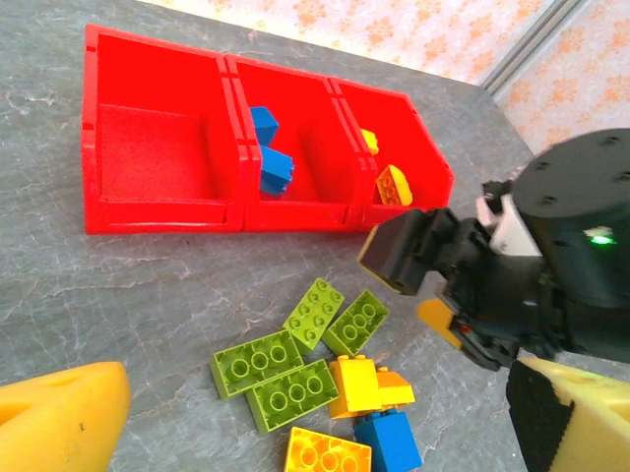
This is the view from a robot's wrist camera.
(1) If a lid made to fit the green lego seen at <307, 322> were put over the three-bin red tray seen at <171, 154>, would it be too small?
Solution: yes
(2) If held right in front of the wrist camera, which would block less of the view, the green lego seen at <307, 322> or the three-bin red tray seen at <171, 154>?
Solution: the green lego
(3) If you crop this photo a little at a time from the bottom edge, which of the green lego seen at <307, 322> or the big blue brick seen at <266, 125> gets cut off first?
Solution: the green lego
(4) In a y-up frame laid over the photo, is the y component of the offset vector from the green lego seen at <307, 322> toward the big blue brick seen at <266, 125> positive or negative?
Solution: positive
